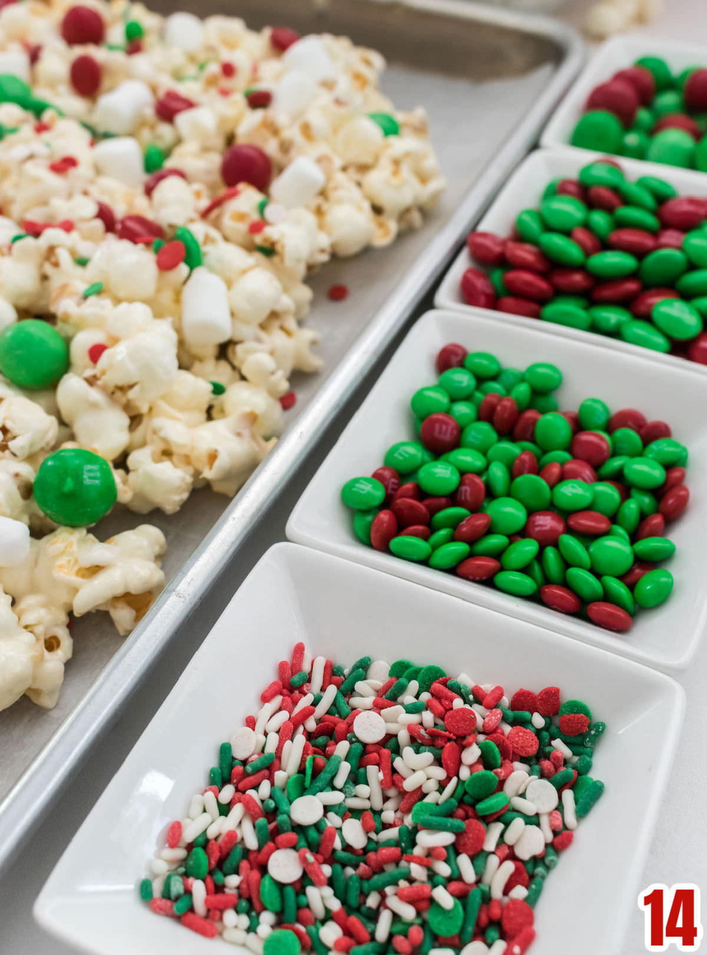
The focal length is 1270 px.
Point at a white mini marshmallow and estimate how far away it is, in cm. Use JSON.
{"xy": [205, 309], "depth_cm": 25.4}
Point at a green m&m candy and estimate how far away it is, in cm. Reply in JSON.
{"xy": [75, 487], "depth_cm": 22.8}
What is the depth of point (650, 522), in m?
0.231
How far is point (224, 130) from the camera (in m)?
0.303
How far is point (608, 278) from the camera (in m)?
0.269
